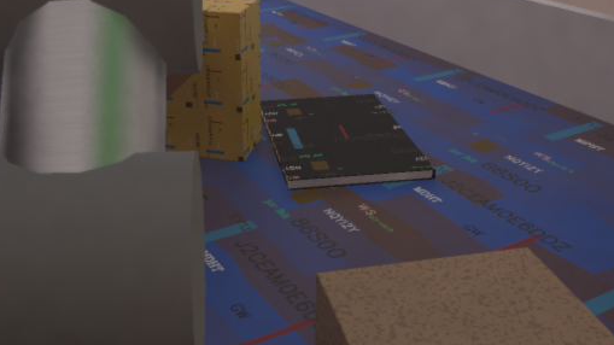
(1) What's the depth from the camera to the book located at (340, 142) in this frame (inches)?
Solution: 29.4 inches
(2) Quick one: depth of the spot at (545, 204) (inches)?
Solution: 26.0 inches
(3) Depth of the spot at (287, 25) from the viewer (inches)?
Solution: 47.3 inches
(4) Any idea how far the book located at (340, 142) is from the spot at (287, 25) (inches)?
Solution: 20.0 inches
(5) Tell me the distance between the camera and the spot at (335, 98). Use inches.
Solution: 34.0 inches
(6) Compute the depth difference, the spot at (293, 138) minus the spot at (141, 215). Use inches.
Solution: 21.0 inches
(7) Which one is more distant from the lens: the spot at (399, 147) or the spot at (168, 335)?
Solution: The spot at (399, 147)
